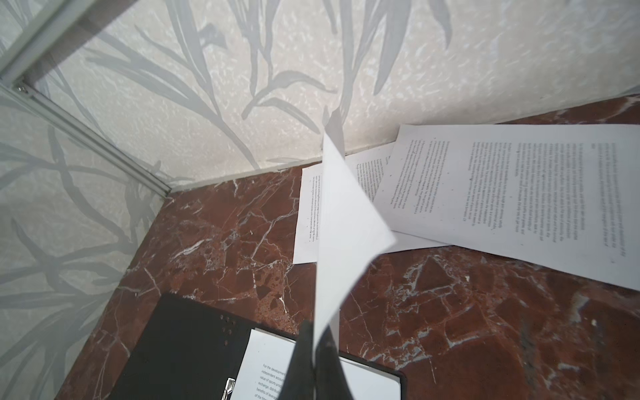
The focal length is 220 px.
Compare the depth of pixel (470, 286) and pixel (105, 78). Which is farther?

pixel (105, 78)

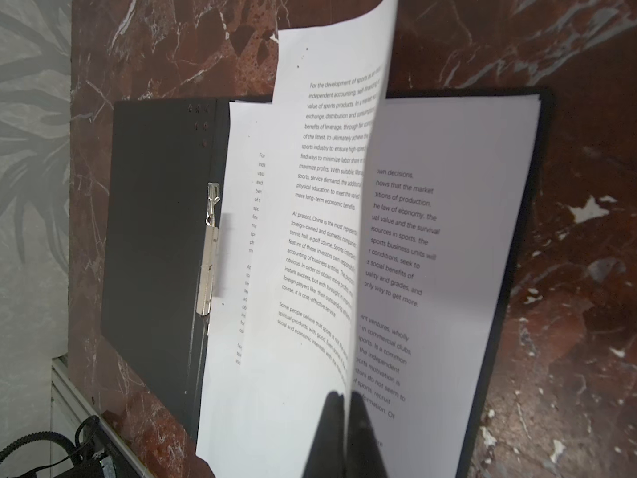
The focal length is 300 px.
Compare the depth of pixel (507, 401) and pixel (618, 109). Which is farther?

pixel (507, 401)

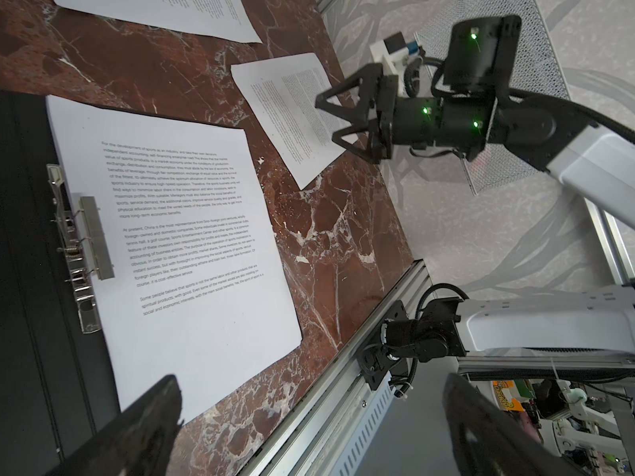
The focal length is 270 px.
Compare the depth of pixel (25, 363) and pixel (262, 436). Which is farther?

pixel (262, 436)

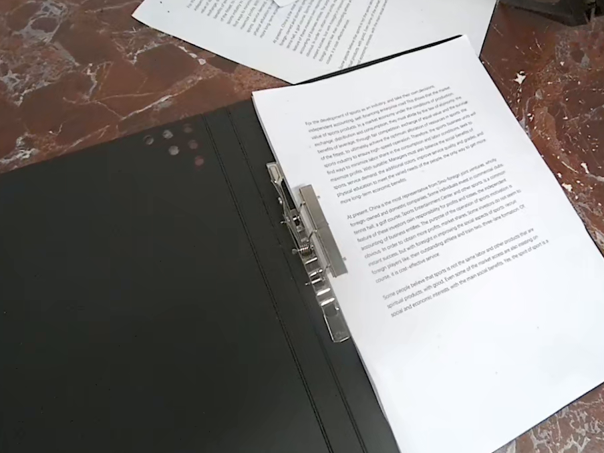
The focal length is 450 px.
Compare the depth of pixel (491, 103) and pixel (603, 292). Which is farther?

pixel (491, 103)

